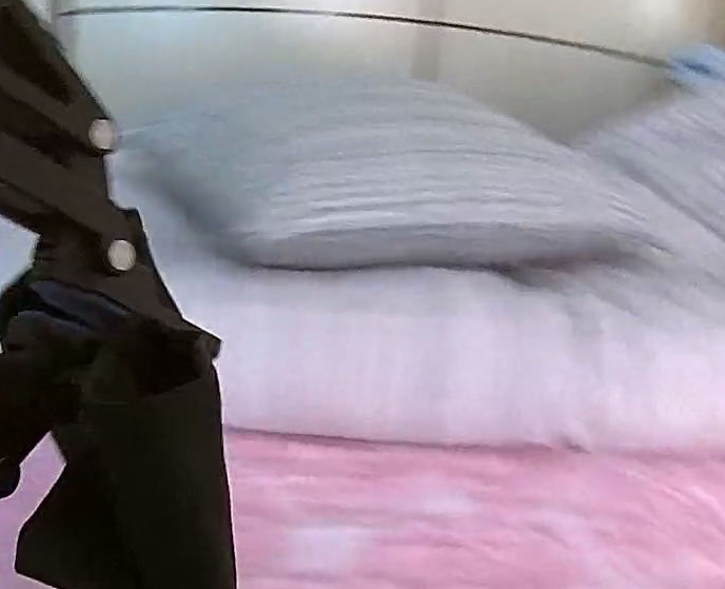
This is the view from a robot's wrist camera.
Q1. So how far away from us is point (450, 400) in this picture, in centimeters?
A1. Roughly 53.6 centimeters from the viewpoint.

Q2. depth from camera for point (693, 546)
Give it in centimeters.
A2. 46.2 centimeters, roughly.

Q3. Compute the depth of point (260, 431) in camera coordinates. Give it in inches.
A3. Approximately 20.3 inches.

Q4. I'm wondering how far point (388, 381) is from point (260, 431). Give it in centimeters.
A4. About 9.3 centimeters apart.

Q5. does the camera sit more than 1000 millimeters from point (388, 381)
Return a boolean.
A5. false

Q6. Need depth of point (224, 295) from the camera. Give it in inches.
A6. Its depth is about 20.3 inches.

